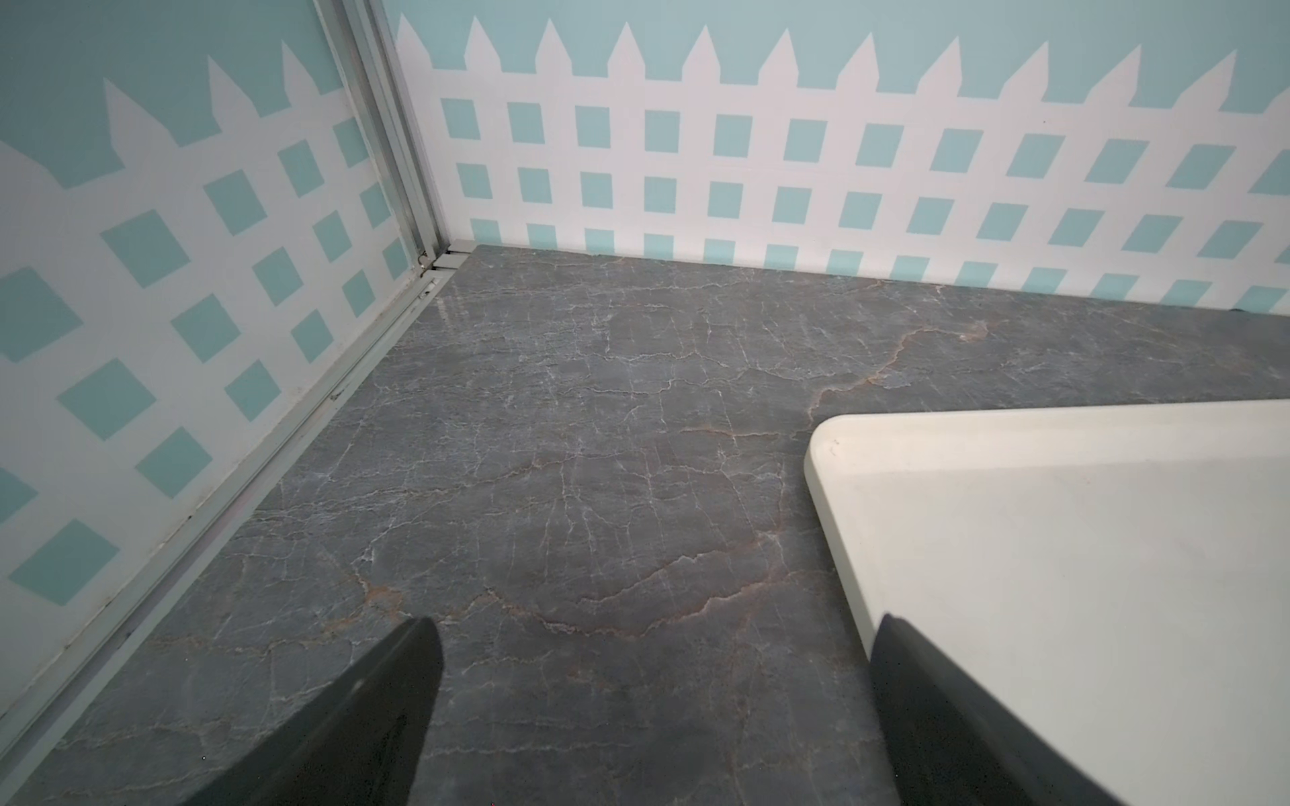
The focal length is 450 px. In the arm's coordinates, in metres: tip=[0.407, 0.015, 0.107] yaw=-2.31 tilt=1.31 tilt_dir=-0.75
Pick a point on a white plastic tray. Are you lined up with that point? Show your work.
White plastic tray: at (1077, 541)
Where the gripper would land if lowered vertically: (643, 762)
Error right in the image ≈ 0.210 m
Error up in the image ≈ 0.080 m
Image right, in the arm's axes = (cos(yaw), sin(yaw)) = (cos(-2.31), sin(-2.31)) = (-0.674, -0.739)
Image up, in the arm's axes = (-sin(yaw), cos(yaw)) = (0.739, -0.674)
Move = error right × image right + error up × image up = 0.210 × (-0.674, -0.739) + 0.080 × (0.739, -0.674) = (-0.082, -0.209) m
Target = tip + move = (0.407, 0.015) + (-0.082, -0.209) = (0.325, -0.194) m
Length of the move = √((-0.082)² + (-0.209)²) = 0.225 m
Lined up (within 0.02 m)? 0.225 ≥ 0.02, so no
